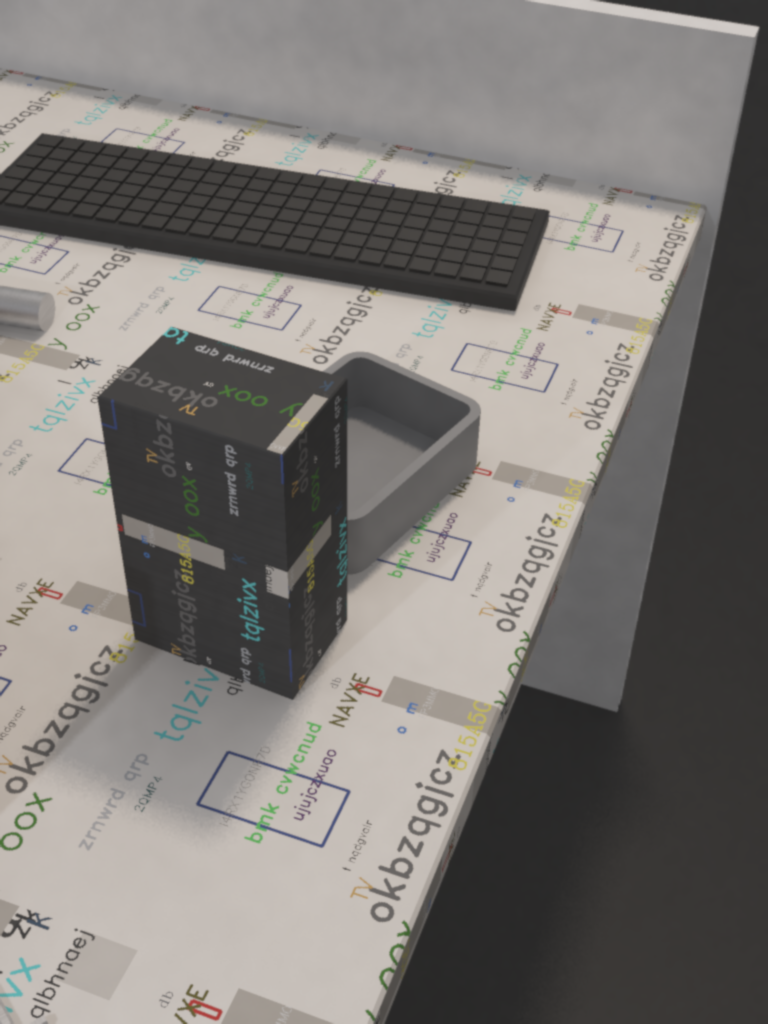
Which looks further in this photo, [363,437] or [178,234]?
[178,234]

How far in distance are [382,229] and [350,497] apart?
0.29 metres

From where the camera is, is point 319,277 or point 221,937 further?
point 319,277

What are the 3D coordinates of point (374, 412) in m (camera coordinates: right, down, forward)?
(-0.006, -0.065, 0.886)

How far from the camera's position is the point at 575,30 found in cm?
104.9

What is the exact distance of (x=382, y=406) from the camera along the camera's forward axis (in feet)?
2.89

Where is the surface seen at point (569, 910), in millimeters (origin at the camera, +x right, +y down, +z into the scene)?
(181, 390, 1333)

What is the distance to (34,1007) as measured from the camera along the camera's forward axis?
0.58 m

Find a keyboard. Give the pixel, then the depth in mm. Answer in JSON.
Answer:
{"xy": [275, 219], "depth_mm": 1045}

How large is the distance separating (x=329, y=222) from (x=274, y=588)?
1.504 ft

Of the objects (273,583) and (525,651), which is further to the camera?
(525,651)

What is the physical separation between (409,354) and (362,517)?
0.722 feet

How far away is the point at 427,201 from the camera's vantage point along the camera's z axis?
106.3 centimetres

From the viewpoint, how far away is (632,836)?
4.586ft

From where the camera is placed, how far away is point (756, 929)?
132.1 centimetres

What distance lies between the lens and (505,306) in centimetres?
97.9

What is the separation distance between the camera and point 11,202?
1.05 m

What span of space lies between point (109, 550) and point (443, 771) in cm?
24.5
